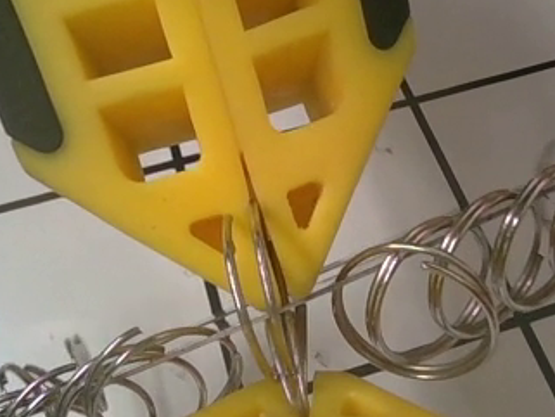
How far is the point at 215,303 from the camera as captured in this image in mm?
245

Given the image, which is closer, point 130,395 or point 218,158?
point 218,158

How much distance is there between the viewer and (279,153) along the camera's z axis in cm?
8.6

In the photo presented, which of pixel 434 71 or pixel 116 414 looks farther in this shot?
pixel 434 71

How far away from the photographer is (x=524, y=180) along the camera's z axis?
0.866 ft

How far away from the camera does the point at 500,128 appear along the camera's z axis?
276 mm

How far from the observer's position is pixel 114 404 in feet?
0.75

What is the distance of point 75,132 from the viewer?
0.08 m

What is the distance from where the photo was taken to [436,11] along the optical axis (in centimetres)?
30.9

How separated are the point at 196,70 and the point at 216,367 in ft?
0.55

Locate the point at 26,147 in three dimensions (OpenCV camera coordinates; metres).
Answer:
(-0.029, -0.007, 0.081)

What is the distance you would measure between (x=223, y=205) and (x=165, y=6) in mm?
25

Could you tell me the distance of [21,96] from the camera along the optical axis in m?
0.08

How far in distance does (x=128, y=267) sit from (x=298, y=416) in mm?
182

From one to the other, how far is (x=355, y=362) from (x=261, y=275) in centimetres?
15.3

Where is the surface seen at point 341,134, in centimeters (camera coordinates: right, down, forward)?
(0.8, -1.0, 8.7)

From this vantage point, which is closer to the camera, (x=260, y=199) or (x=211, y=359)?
(x=260, y=199)

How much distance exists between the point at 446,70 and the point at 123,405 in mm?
187

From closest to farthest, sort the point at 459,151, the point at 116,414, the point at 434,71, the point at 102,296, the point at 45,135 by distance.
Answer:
the point at 45,135, the point at 116,414, the point at 102,296, the point at 459,151, the point at 434,71

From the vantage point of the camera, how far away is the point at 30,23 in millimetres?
77

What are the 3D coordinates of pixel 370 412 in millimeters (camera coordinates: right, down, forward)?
(11, 24, 81)

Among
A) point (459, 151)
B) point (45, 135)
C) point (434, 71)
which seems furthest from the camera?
point (434, 71)

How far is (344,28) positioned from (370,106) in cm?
1.0
